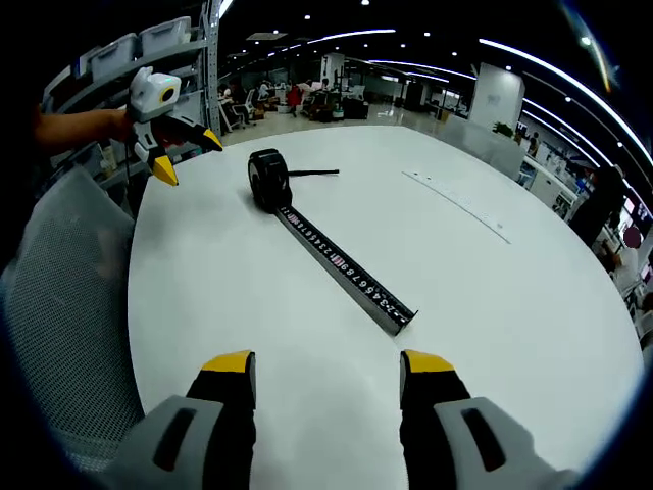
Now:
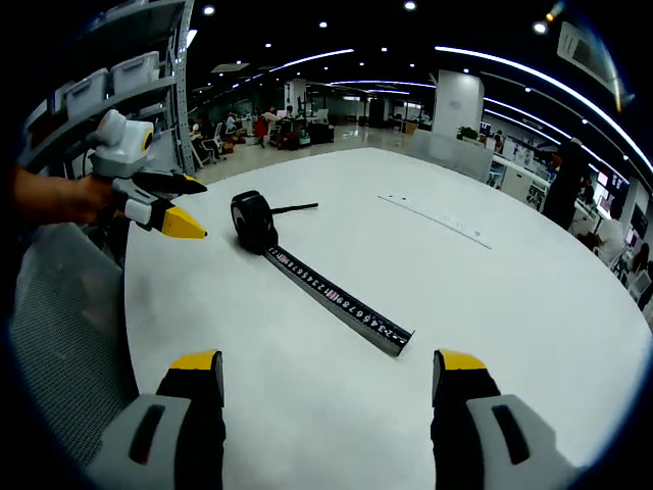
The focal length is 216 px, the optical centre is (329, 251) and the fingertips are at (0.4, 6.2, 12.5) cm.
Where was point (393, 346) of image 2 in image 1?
[393, 324]
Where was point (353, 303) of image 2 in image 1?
[358, 272]
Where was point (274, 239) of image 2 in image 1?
[288, 199]
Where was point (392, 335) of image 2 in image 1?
[394, 312]
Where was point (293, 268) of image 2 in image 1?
[302, 230]
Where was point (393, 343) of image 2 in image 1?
[393, 321]
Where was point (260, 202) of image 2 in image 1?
[277, 160]
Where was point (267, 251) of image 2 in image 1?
[279, 210]
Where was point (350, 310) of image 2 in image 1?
[353, 279]
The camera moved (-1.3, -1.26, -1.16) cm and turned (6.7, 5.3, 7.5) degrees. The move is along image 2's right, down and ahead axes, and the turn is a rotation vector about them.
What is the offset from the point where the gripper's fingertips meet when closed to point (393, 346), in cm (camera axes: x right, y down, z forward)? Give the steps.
Same point in image 1: (393, 324)
Lens distortion: small
With the camera's turn undone = (393, 324) rotated by (-6.7, -5.3, -7.5) degrees = (385, 343)
Disparity in x = 385 - 393 = -8 px, too small to triangulate
Estimated depth ≈ 19.5 cm
Right of the camera ≈ 6.4 cm
Down from the camera ≈ 9.5 cm
Offset = (right, down, depth) - fingertips = (6.4, 9.5, 19.5) - (0.4, 6.2, 12.5) = (6.0, 3.3, 7.0) cm
Would closing now pinch that exact spot? no
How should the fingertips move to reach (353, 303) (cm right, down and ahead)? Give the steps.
Same point in image 1: (358, 272)
Lens distortion: small
With the camera's turn undone = (358, 272) rotated by (-6.7, -5.3, -7.5) degrees = (342, 295)
Disparity in x = 342 - 353 = -11 px
Pixels from centre = 342 - 329 = 13 px
Depth = (focal length · move right - pixels from centre · move ahead) / disparity = (216 · (-1.3) - 13 · (-1.16)) / (-11) = (-280.8 - (-15.08)) / (-11) = -265.72 / (-11) = 24.2 cm
Right of the camera = (x - centre x) · depth / focal length = (353 - 329) · 24.2 / 216 = 2.7 cm
Down from the camera = (y - centre y) · depth / focal length = (303 - 251) · 24.2 / 216 = 5.8 cm
Offset = (right, down, depth) - fingertips = (2.7, 5.8, 24.2) - (0.4, 6.2, 12.5) = (2.3, -0.4, 11.7) cm
Would closing now pinch that exact spot? no
